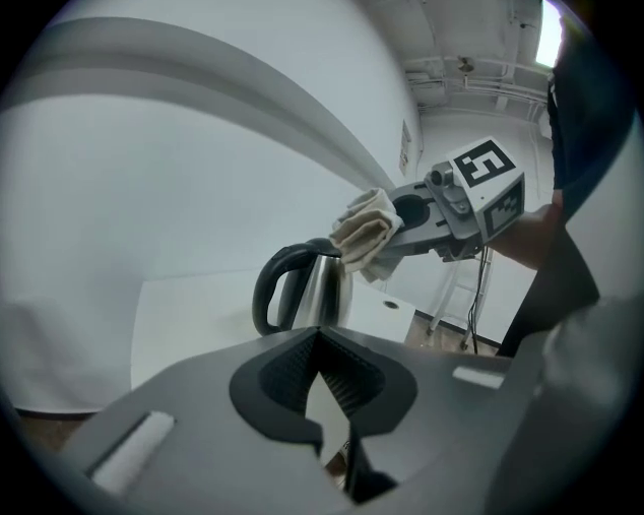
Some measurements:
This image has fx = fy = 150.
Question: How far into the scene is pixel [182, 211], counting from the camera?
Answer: 14.3 in

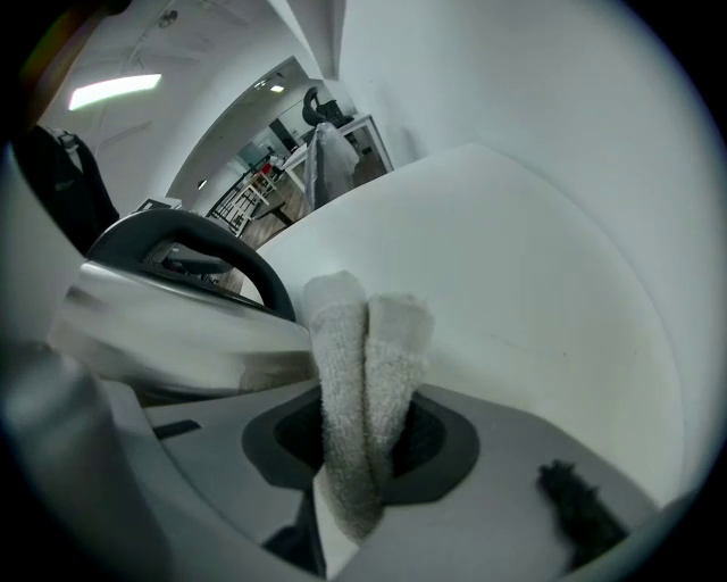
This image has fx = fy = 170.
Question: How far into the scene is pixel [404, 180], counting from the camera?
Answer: 10.5 in

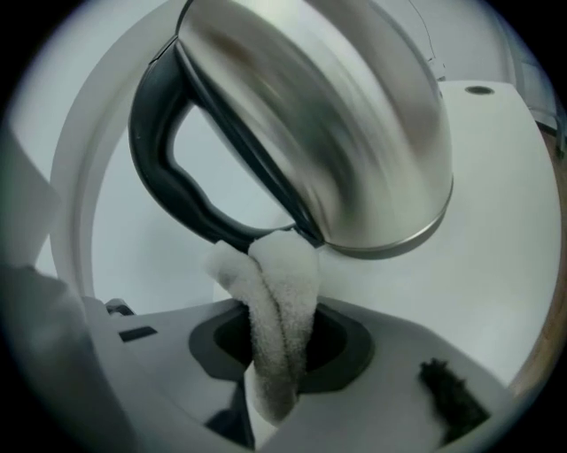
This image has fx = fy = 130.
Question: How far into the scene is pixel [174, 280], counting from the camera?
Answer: 19.8 in

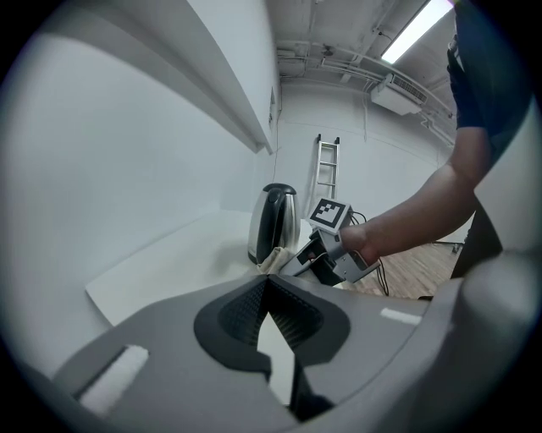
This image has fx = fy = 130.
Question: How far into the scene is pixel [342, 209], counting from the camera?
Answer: 8.2 in

